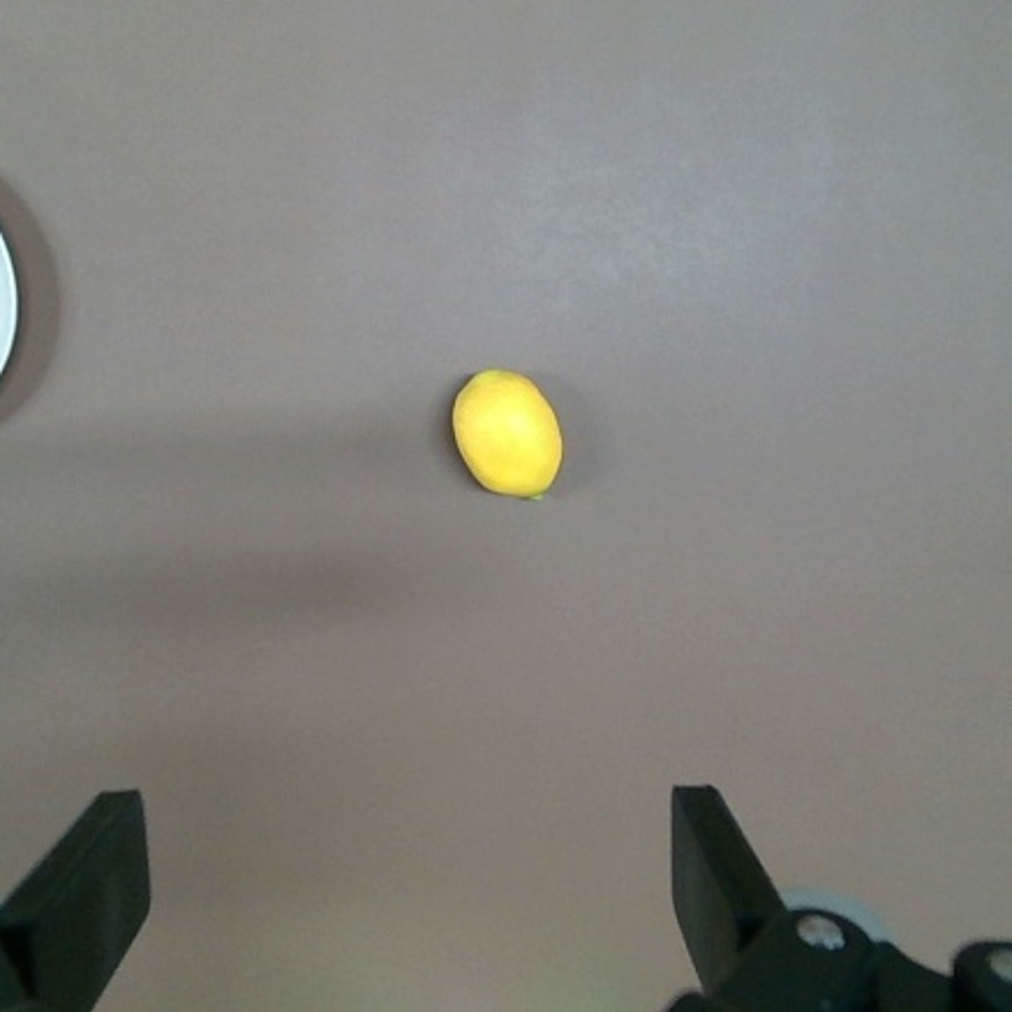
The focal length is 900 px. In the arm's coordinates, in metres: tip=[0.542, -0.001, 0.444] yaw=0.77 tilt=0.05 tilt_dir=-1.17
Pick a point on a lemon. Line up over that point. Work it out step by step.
Lemon: at (507, 435)
Where the gripper would land: (459, 455)
Error right in the picture ≈ 0.031 m
Error up in the picture ≈ 0.020 m
Picture right, in the arm's axes = (cos(yaw), sin(yaw)) = (cos(0.77), sin(0.77)) = (0.718, 0.696)
Picture up, in the arm's axes = (-sin(yaw), cos(yaw)) = (-0.696, 0.718)
Move = error right × picture right + error up × picture up = 0.031 × (0.718, 0.696) + 0.020 × (-0.696, 0.718) = (0.008, 0.036) m
Goal = tip + move = (0.542, -0.001) + (0.008, 0.036) = (0.550, 0.035) m
Length of the move = √(0.008² + 0.036²) = 0.037 m
Lined up to begin with (within 0.02 m)? 0.037 ≥ 0.02, so no
